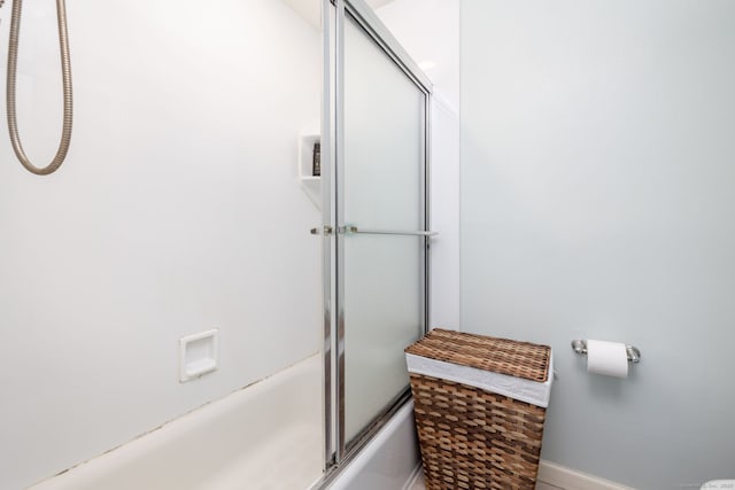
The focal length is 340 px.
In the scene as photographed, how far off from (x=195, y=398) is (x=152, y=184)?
2.96 feet

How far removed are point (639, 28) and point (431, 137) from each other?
0.84 meters

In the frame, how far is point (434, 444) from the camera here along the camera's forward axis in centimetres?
129

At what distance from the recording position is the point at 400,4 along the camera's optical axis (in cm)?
172

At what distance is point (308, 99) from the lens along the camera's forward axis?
2.05m

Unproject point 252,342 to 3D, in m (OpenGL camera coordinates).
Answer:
(-0.57, -0.49, -1.70)

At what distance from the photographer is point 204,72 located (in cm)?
148

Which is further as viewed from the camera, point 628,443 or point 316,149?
point 316,149

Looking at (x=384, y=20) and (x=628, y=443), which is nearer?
(x=628, y=443)

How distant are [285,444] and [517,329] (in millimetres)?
1186

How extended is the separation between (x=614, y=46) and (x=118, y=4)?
1799 mm

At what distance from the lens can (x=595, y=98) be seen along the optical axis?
1317 millimetres

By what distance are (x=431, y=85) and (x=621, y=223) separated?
1.01 m

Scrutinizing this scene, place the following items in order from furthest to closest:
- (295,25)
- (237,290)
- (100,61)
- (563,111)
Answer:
(295,25)
(237,290)
(563,111)
(100,61)

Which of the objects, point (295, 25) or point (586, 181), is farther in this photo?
point (295, 25)

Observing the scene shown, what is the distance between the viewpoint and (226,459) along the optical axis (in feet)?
4.68

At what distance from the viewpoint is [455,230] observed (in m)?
1.62

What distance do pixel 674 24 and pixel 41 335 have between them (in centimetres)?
233

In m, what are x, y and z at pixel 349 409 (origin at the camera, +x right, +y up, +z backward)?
(-0.06, -0.51, -1.07)

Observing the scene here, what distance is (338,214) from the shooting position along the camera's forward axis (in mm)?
1008

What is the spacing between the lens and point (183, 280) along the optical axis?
1.42 metres

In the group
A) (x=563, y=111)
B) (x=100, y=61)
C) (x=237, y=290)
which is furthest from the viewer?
(x=237, y=290)

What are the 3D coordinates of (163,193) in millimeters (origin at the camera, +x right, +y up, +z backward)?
(-804, 204, -1349)
